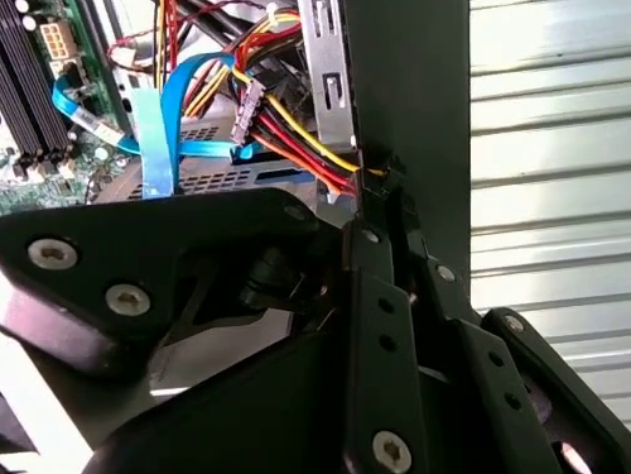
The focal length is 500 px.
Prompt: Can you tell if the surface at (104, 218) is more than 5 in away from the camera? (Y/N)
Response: N.

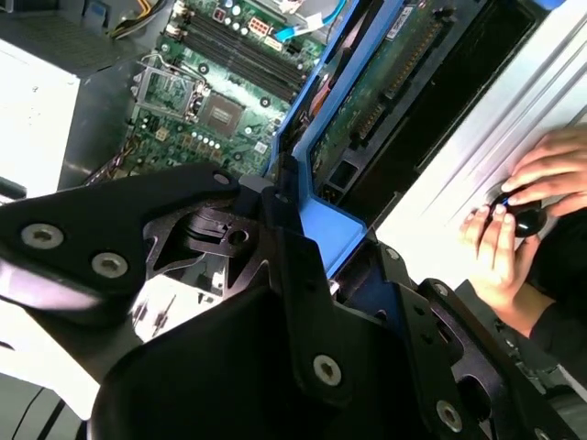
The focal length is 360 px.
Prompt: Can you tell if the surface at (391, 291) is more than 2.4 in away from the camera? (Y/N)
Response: Y.

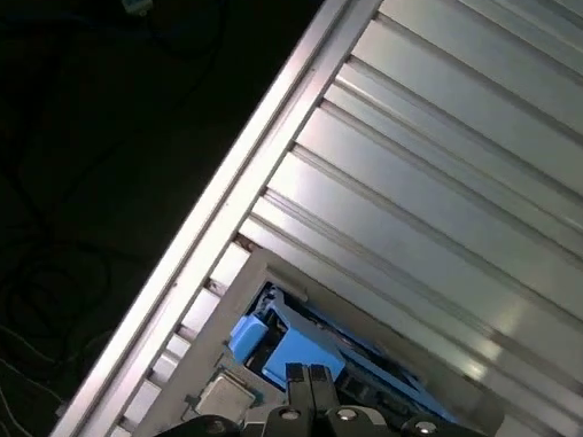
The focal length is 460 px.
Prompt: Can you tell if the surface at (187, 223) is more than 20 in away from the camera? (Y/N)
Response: N.

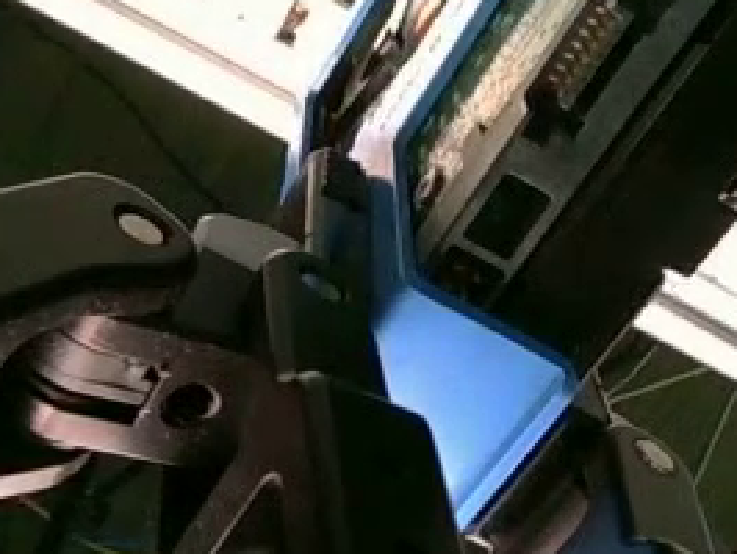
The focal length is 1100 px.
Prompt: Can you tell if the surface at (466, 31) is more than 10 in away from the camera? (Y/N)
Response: N.

